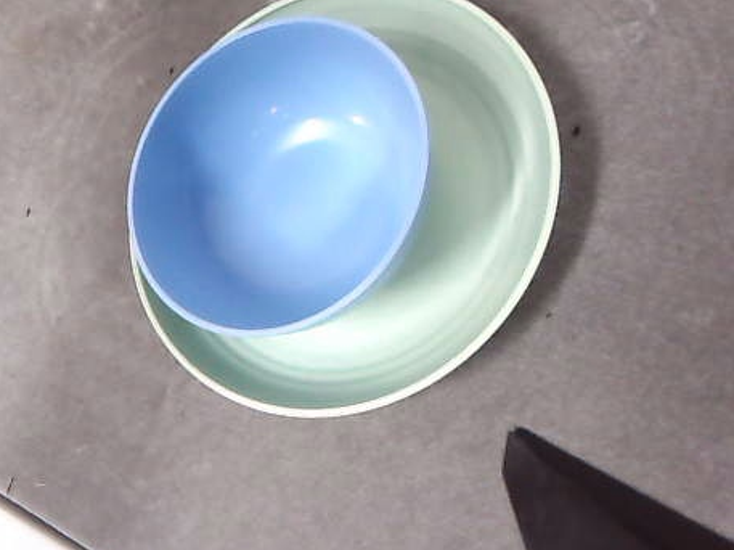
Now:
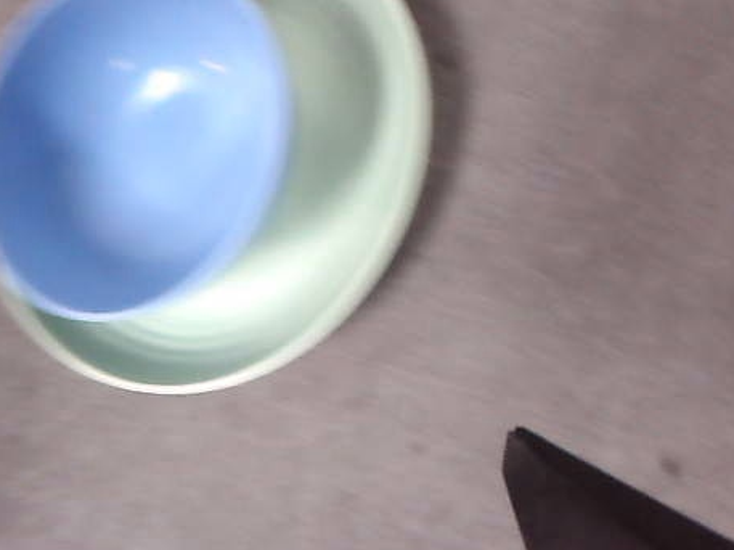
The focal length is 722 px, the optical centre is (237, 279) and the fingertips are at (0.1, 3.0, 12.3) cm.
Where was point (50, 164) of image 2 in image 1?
[197, 197]
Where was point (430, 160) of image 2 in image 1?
[557, 220]
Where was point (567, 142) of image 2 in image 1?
[697, 216]
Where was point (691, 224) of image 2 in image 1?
out of view
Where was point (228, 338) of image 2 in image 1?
[350, 372]
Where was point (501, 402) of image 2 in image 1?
[624, 464]
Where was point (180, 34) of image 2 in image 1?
[330, 89]
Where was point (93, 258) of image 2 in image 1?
[229, 283]
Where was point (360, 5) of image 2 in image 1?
[497, 73]
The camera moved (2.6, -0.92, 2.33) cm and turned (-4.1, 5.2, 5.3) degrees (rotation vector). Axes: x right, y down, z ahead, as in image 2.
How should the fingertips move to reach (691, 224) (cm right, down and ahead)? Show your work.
Same point in image 1: out of view, so can't triangulate
Estimated depth ≈ 24.1 cm
Right of the camera ≈ 15.0 cm
Down from the camera ≈ -1.8 cm
From the fingertips = (right, down, depth) - fingertips = (15.0, -1.8, 24.1) - (0.1, 3.0, 12.3) = (14.9, -4.8, 11.8) cm
Between the fingers? no
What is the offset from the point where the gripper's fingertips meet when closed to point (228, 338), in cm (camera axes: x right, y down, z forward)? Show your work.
Same point in image 1: (350, 372)
Lens distortion: small
Corrected for the turn = (350, 372) rotated by (4.1, -5.2, -5.3) degrees = (289, 312)
Parallax in x = 289 - 228 = 61 px
Pixels from centre = 289 - 237 = 52 px
Depth = (focal length * move right - pixels from centre * move ahead) / parallax = (722 * 2.6 - 52 * 2.33) / 61 = (1877.2 - 121.16) / 61 = 1756.04 / 61 = 28.8 cm
Right of the camera = (x - centre x) * depth / focal length = (228 - 237) * 28.8 / 722 = -0.4 cm
Down from the camera = (y - centre y) * depth / focal length = (338 - 279) * 28.8 / 722 = 2.4 cm
From the fingertips = (right, down, depth) - fingertips = (-0.4, 2.4, 28.8) - (0.1, 3.0, 12.3) = (-0.5, -0.6, 16.5) cm
Between the fingers? no
